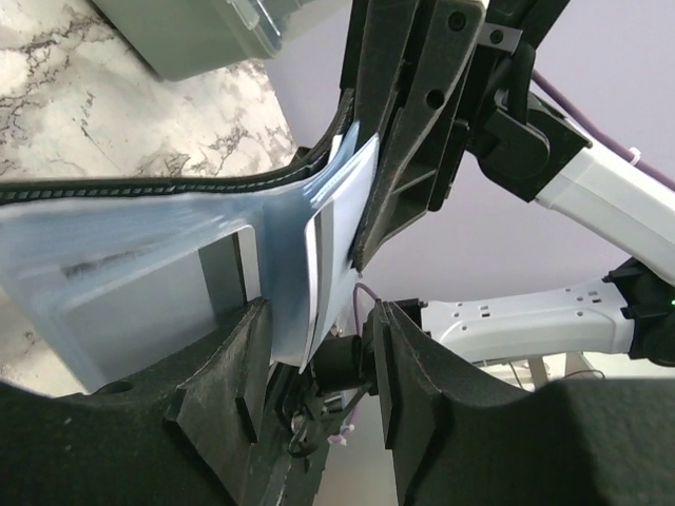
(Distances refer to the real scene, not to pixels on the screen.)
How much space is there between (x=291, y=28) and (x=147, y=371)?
0.32 meters

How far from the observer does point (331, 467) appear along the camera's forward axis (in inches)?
19.18

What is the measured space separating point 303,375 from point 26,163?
32.6 cm

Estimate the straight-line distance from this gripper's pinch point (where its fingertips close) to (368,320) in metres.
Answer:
0.33

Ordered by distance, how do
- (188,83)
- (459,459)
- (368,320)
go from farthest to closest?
(368,320) → (188,83) → (459,459)

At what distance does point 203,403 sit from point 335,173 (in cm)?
8.5

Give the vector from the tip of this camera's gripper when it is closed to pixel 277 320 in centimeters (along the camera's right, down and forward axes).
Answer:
(-1.7, 0.5, 0.5)

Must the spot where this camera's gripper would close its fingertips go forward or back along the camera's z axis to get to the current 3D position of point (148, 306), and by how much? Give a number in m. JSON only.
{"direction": "back", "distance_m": 0.034}

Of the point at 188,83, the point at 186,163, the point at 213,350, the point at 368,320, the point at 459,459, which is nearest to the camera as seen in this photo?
the point at 459,459

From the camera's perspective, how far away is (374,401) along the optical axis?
0.69 meters

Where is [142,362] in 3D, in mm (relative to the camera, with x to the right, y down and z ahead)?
(-59, 31, 123)

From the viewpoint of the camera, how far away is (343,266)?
16.3 centimetres

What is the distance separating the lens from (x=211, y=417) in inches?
3.32

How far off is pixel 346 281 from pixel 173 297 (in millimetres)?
78

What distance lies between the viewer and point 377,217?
6.61 inches

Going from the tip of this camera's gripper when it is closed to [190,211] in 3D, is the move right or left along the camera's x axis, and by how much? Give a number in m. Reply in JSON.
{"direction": "left", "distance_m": 0.034}

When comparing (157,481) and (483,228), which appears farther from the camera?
(483,228)

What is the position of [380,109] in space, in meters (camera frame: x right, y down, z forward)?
(0.017, -0.065, 0.180)

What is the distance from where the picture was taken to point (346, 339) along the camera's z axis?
480 millimetres

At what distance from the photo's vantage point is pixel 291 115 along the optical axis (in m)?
0.67

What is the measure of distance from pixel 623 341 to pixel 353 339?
0.27 metres

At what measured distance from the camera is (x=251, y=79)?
0.56 m

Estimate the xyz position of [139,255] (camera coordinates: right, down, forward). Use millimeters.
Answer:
(-53, -1, 108)

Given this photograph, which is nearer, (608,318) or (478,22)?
(478,22)

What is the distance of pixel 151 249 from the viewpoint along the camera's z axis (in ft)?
0.36

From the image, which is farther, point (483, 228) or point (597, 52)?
point (483, 228)

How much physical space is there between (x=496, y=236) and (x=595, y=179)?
16.31 inches
